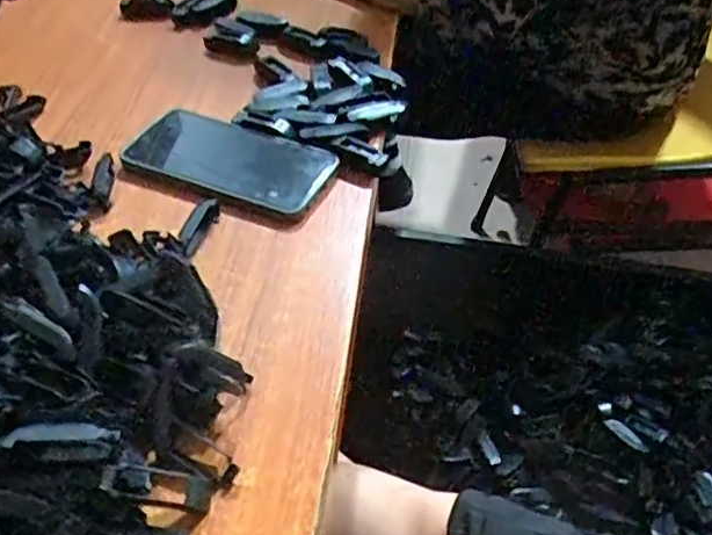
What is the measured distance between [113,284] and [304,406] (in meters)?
0.134

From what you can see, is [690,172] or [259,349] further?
[690,172]

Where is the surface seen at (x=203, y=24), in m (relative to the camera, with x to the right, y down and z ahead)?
(-0.155, -0.247, 0.680)

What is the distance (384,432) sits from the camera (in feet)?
2.671

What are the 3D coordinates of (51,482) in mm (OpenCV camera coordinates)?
(-143, 100, 311)

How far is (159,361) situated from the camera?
1.220ft

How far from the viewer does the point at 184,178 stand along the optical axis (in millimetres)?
514

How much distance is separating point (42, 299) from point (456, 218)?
4.410ft

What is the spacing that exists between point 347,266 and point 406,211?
948 millimetres

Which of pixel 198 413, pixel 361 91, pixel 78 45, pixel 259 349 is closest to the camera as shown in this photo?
pixel 198 413

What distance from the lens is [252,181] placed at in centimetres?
51.2

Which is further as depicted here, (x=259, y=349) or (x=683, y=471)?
(x=683, y=471)

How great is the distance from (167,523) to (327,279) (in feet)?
0.619

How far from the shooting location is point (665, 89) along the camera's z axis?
838 millimetres

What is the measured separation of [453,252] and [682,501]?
1.306 feet

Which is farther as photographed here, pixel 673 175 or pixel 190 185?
pixel 673 175

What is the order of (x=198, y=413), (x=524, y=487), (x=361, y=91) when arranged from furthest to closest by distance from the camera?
(x=524, y=487) > (x=361, y=91) > (x=198, y=413)

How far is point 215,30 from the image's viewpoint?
0.667 m

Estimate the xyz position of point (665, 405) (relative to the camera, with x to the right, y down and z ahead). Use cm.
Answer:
(35.6, 15.9, 76.5)

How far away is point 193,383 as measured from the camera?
14.57 inches

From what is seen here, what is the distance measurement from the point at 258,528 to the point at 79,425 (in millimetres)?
100

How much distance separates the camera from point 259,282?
45.2 cm

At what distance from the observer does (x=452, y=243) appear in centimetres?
91.3
